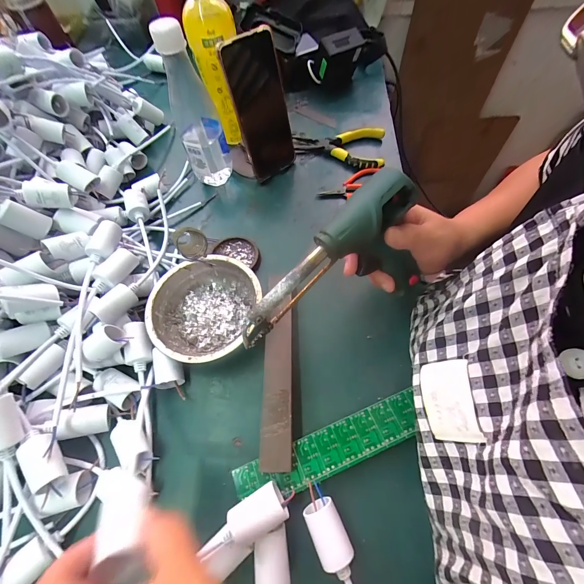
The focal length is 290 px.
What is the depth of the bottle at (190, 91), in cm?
39.3
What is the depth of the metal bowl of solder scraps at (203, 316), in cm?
34.6
